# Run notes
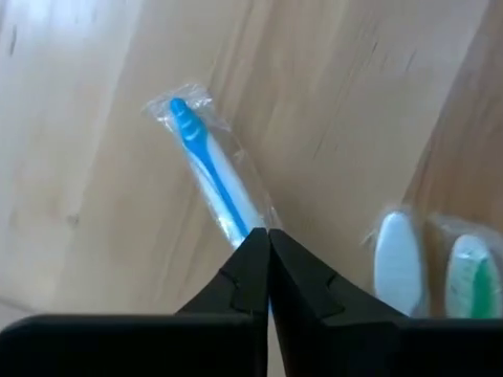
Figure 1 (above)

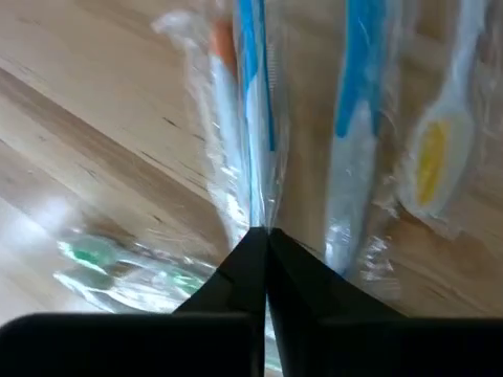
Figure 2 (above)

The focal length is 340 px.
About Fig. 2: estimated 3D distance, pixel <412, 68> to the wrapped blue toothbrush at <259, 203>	66 mm
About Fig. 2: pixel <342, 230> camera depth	122 mm
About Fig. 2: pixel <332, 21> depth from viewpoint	105 mm
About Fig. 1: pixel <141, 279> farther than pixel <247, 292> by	89 mm
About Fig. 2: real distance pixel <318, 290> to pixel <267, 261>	22 mm
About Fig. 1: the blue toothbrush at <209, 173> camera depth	142 mm
